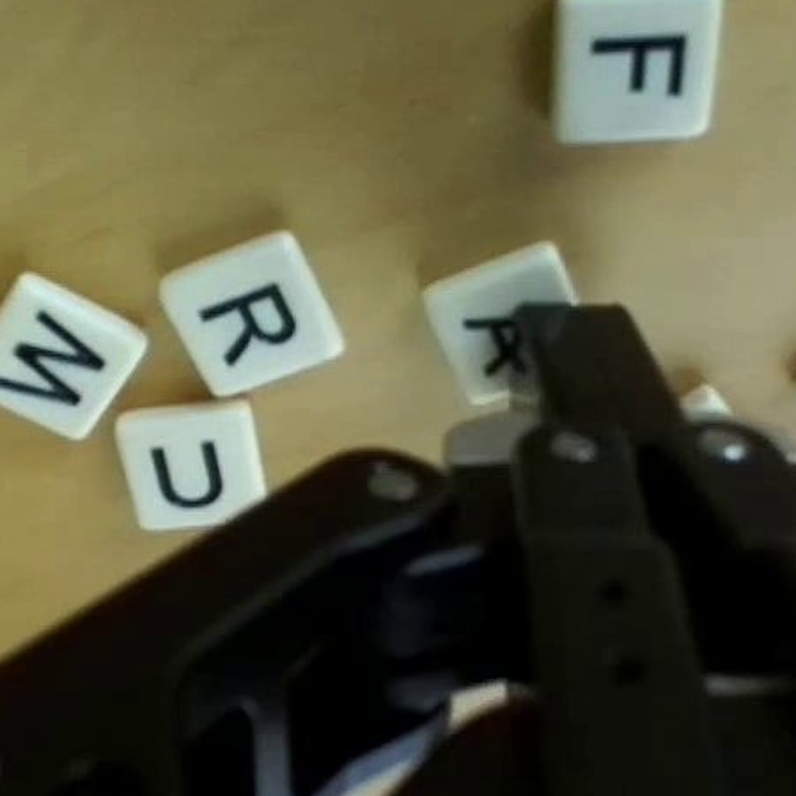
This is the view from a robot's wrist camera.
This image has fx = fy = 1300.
Prompt: What does the white tile at (247, 309) measure across? In cm, please. Reply in plain English.
Response: To grasp the white tile at (247, 309), the gripper must open about 1.9 cm.

Prompt: What's the range from the camera to the white tile at (247, 309)? In cm, please. Reply in plain English.
Response: In camera coordinates, the white tile at (247, 309) has a depth of 16.5 cm.

